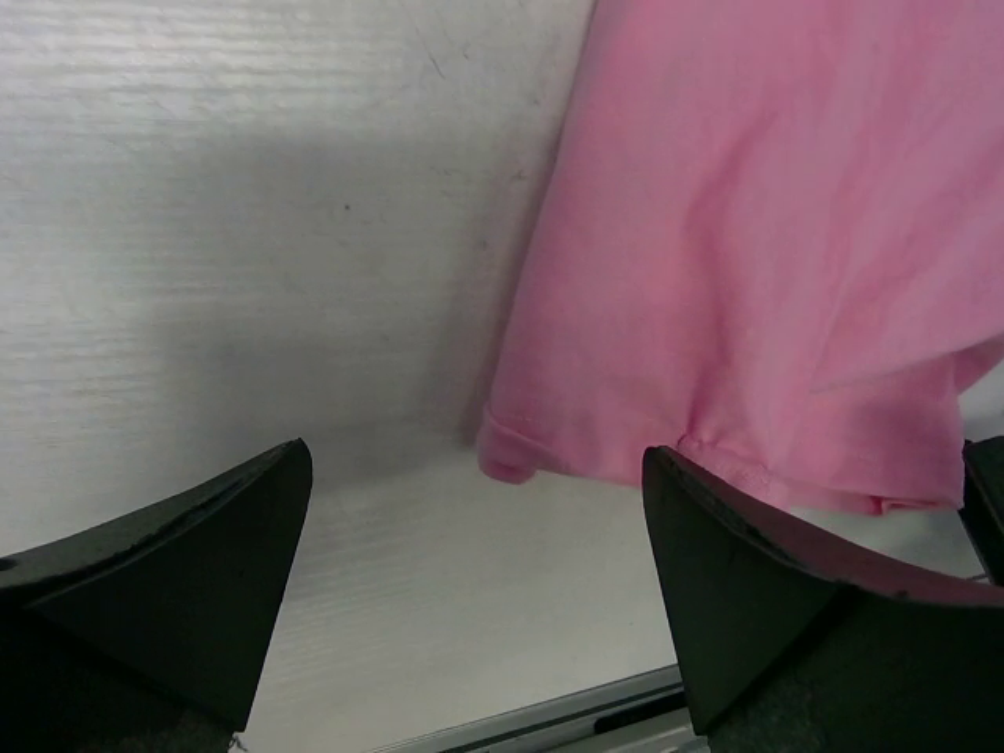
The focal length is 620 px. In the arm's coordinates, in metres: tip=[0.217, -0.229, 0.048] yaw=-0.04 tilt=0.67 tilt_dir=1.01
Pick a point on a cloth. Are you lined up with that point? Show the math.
Cloth: pixel (761, 291)
Spot straight below the gripper: (441, 409)
Offset right in the image ≈ 0.100 m
Offset up in the image ≈ 0.031 m
Image right, in the arm's axes = (cos(yaw), sin(yaw)) = (cos(-0.04), sin(-0.04)) = (0.999, -0.040)
Image up, in the arm's axes = (-sin(yaw), cos(yaw)) = (0.040, 0.999)
Move = offset right × image right + offset up × image up = 0.100 × (0.999, -0.040) + 0.031 × (0.040, 0.999) = (0.101, 0.027) m
New position = tip + move = (0.217, -0.229) + (0.101, 0.027) = (0.318, -0.202) m
Length of the move = √(0.101² + 0.027²) = 0.105 m
Lined up (within 0.02 m)? 0.105 ≥ 0.02, so no
